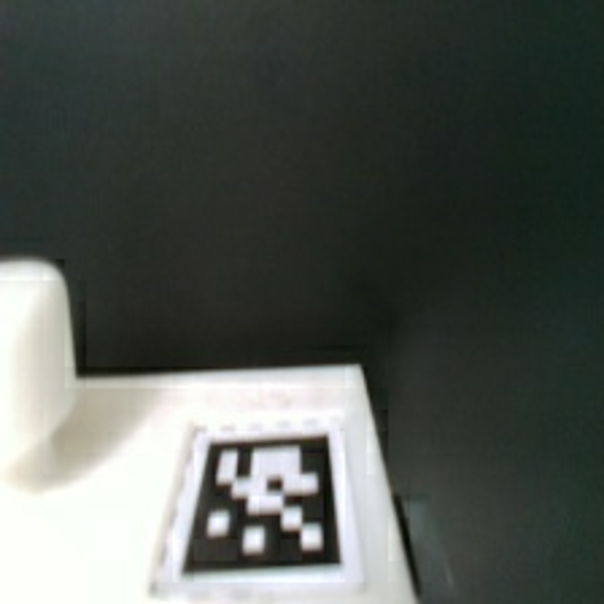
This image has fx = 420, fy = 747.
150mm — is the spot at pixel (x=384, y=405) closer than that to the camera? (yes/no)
yes
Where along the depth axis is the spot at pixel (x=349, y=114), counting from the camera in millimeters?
~92mm
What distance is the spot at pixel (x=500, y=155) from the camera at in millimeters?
~95mm
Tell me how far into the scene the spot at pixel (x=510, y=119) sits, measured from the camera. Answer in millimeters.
~94mm
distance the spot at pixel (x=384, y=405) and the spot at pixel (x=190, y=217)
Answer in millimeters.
~52mm
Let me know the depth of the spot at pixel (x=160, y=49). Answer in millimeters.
~89mm
